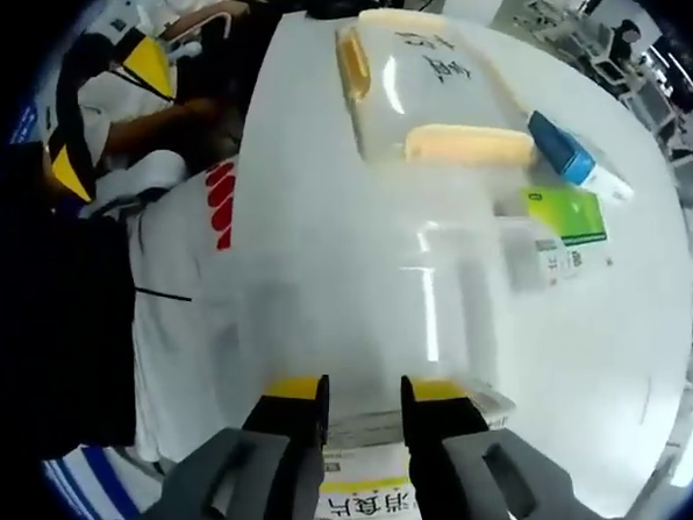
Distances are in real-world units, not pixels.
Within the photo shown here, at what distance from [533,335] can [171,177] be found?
485 millimetres

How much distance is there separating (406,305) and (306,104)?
18.2 cm

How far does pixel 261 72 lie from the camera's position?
0.193 metres

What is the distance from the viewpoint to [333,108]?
179mm

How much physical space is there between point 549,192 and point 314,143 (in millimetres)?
187

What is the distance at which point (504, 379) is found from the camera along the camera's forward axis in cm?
14.0

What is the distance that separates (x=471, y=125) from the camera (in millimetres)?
166

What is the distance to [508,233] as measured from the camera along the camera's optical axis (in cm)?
15.7

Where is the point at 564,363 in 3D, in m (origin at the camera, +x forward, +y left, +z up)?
(0.139, -0.191, -0.091)

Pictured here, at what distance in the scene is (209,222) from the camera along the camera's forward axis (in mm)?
278

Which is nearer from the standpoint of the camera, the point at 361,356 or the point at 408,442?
the point at 408,442

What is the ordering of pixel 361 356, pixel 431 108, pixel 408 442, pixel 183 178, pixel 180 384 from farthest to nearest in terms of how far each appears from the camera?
pixel 183 178 → pixel 180 384 → pixel 431 108 → pixel 361 356 → pixel 408 442

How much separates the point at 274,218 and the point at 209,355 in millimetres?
212

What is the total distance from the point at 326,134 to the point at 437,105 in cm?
9.7

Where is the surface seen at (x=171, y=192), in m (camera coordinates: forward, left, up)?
(0.293, 0.265, 0.103)

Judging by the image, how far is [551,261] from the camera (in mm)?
129

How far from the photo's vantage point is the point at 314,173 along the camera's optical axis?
16.8 cm

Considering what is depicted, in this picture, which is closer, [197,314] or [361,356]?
[361,356]

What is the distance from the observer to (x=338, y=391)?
14.2cm

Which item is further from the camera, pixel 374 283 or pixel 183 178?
pixel 183 178

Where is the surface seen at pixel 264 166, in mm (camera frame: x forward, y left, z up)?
(170, 62, 70)

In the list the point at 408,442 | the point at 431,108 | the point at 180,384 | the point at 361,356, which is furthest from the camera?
the point at 180,384

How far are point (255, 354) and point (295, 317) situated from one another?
0.039 metres
